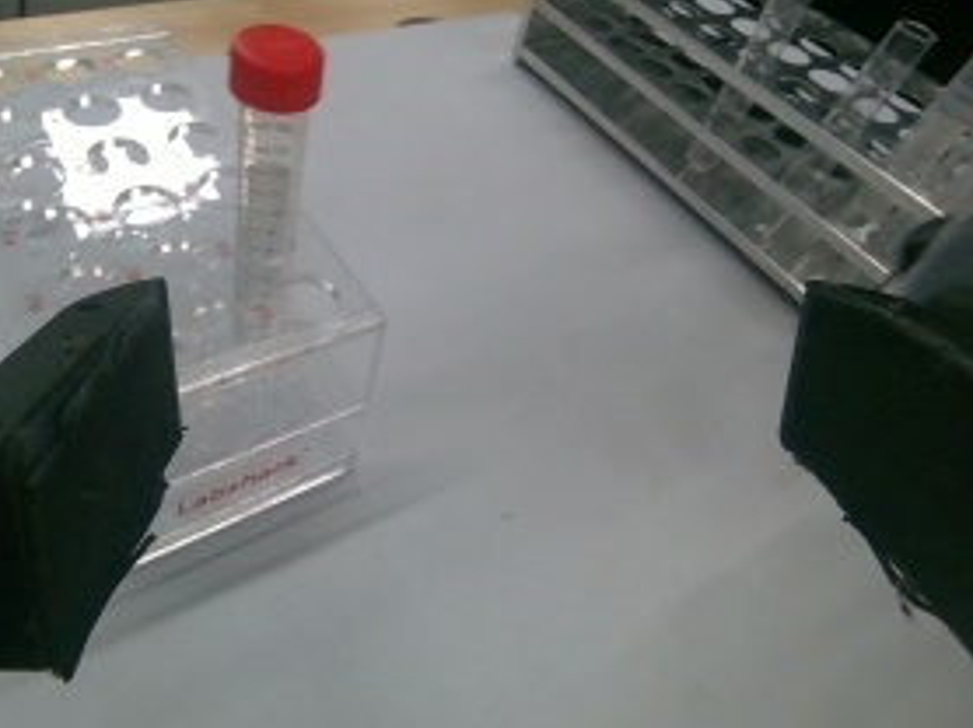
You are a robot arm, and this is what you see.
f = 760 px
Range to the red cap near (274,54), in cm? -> 16.4
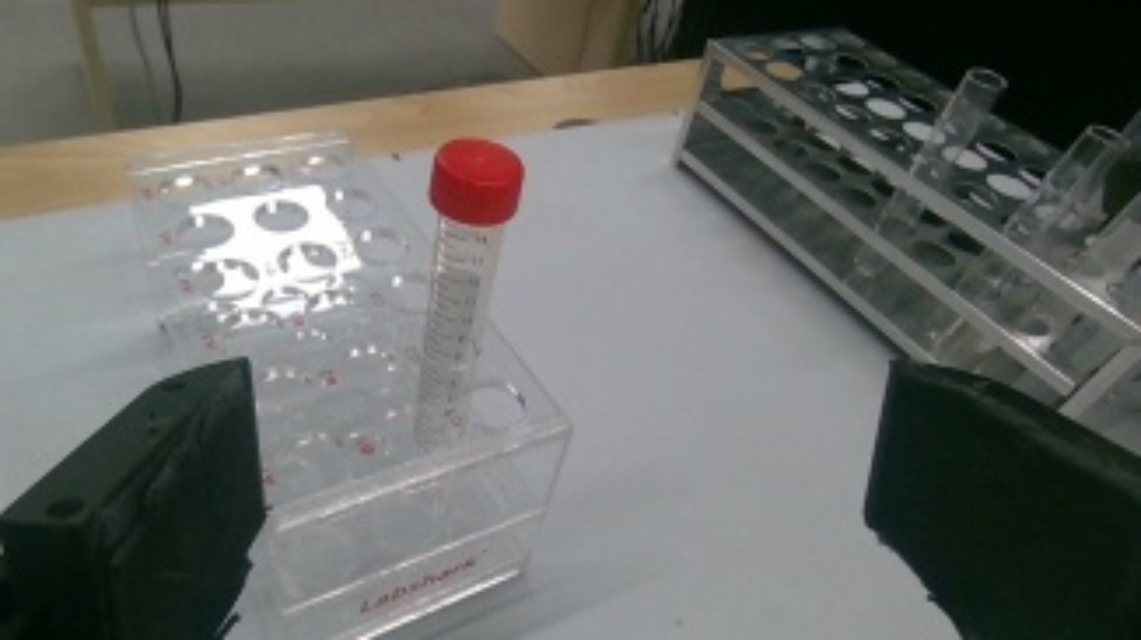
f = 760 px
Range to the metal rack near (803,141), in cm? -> 39.0
